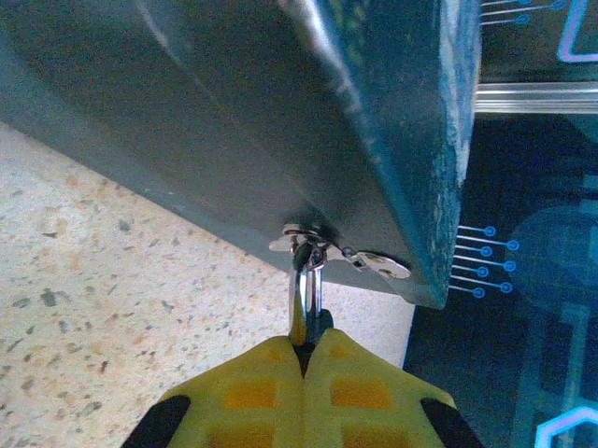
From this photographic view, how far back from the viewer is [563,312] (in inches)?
22.26

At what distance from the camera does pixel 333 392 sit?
0.226 feet

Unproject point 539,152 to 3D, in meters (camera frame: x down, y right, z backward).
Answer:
(-0.126, 0.428, -0.640)

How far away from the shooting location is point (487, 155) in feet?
2.224

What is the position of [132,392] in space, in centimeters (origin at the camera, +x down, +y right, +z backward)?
(5.5, -5.4, -11.8)

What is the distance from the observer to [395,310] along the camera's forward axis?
0.465 metres

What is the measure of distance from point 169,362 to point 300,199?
0.093m

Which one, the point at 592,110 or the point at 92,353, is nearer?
the point at 92,353

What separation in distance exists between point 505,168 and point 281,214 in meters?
0.694

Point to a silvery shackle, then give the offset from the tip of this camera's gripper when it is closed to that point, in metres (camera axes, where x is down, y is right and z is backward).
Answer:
(313,285), offset (-0.019, 0.002, 0.004)

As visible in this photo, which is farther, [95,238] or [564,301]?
[564,301]

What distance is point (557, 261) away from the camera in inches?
23.09

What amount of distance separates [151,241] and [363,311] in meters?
0.260

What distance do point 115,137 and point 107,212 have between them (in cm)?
4.1

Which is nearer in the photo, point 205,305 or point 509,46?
point 205,305

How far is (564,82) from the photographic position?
61.8 cm

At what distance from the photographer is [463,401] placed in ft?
1.934

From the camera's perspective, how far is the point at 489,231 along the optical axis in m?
0.642
